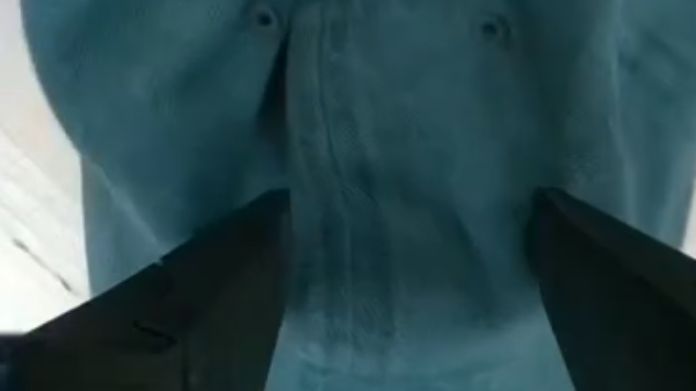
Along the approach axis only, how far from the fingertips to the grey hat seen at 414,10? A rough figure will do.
0.03 m along the approach axis.
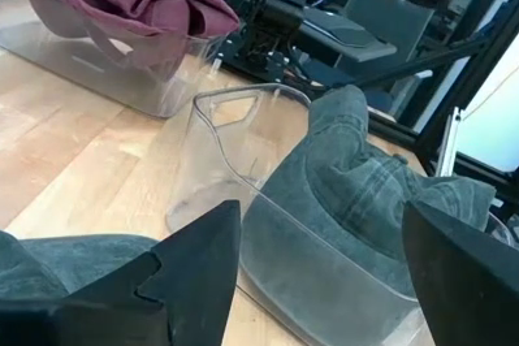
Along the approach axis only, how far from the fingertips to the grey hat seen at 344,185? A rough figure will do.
0.21 m along the approach axis.
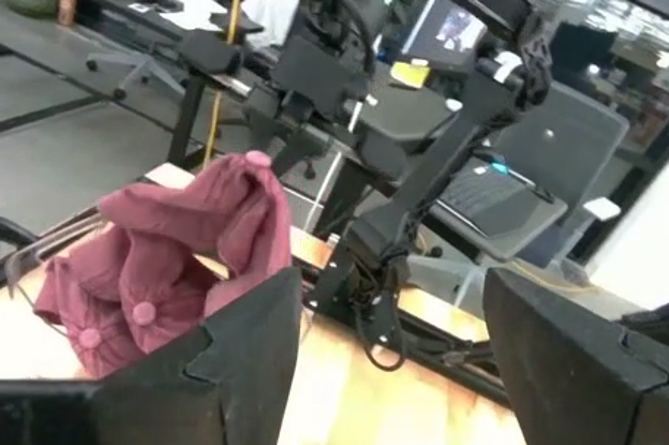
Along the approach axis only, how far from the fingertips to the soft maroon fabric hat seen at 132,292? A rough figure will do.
0.25 m along the approach axis.
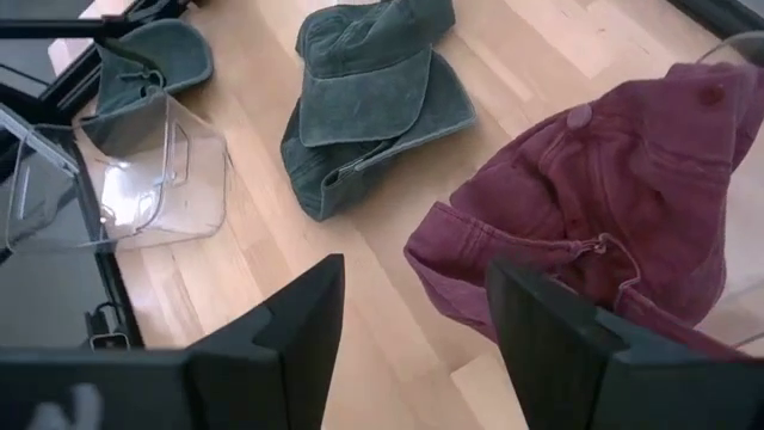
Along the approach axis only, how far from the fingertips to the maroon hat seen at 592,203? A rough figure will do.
0.13 m along the approach axis.
